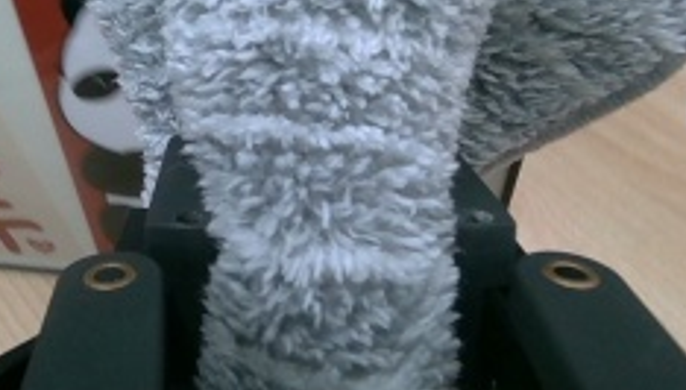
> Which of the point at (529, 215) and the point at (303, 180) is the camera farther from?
The point at (529, 215)
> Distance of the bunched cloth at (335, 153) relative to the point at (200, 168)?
Around 1.7 cm
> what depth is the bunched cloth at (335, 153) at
Around 7.2 cm
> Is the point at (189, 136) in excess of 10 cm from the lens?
Nope
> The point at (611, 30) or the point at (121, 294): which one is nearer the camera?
The point at (121, 294)
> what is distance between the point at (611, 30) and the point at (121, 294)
Around 7.4 cm
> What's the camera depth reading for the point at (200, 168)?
Around 7.7 cm
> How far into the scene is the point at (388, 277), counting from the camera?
Around 7.2 cm
